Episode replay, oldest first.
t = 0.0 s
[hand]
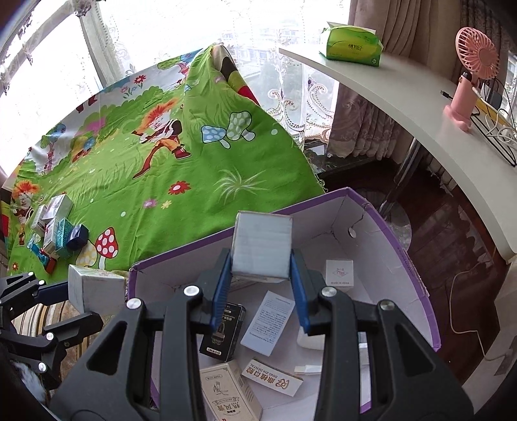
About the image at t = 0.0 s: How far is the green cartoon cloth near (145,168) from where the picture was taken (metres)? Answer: 0.316
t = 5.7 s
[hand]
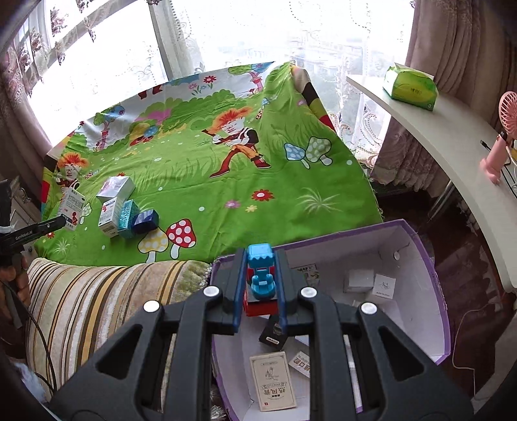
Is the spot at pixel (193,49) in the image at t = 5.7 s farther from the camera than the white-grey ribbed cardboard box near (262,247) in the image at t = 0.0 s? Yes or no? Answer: Yes
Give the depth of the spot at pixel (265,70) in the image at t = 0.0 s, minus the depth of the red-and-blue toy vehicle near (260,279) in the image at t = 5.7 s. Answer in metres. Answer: 0.485
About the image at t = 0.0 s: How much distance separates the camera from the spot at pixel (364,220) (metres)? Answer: 0.234
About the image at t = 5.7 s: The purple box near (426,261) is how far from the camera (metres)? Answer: 0.208
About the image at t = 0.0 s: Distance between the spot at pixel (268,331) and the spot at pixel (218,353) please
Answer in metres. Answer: 0.073
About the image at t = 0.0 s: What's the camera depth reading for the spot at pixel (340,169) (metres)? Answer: 0.977
